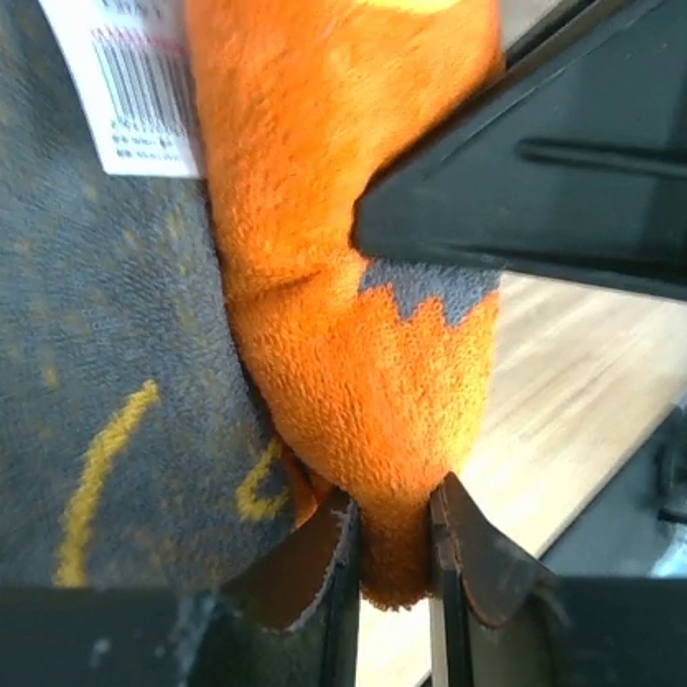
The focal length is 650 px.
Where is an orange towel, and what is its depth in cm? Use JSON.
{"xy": [364, 353], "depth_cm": 12.7}
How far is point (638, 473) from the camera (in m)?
0.380
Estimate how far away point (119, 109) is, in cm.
11.9
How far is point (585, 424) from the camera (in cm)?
31.7
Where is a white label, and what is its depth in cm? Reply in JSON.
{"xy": [126, 56], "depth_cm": 11.7}
